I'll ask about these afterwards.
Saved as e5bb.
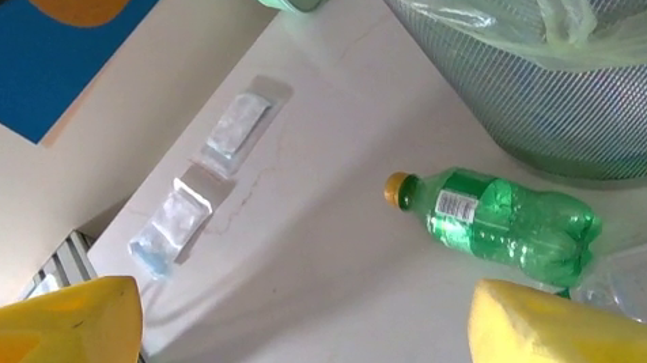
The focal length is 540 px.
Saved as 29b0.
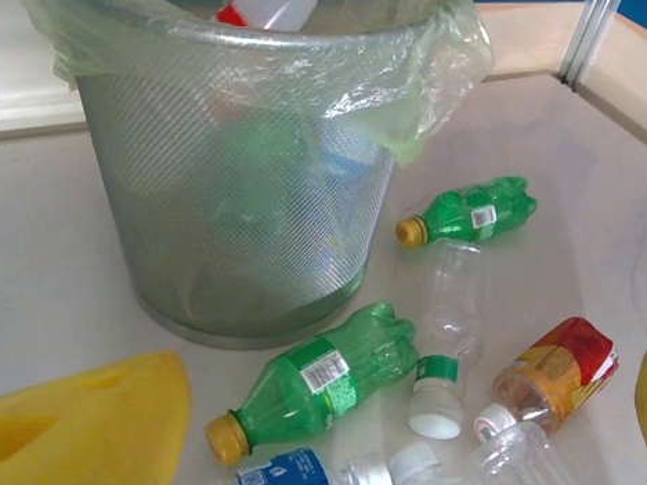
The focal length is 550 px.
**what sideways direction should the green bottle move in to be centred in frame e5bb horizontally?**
left

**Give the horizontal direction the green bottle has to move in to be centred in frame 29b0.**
left

